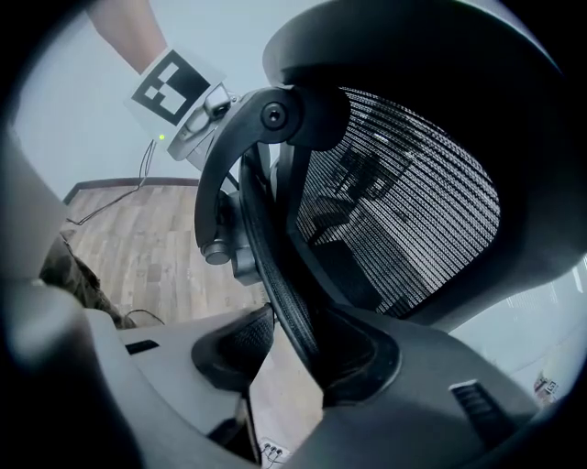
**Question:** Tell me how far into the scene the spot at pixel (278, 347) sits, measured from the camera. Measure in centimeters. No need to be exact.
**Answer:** Around 70 centimeters

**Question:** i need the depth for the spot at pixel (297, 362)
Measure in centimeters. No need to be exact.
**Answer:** Around 66 centimeters

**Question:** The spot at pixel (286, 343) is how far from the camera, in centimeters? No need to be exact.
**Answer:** Around 72 centimeters

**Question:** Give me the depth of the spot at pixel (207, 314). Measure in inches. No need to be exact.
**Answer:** Around 27 inches

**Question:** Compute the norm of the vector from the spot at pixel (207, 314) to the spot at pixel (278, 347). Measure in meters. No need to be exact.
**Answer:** Around 0.47 meters

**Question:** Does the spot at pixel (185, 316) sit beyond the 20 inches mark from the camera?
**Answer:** Yes

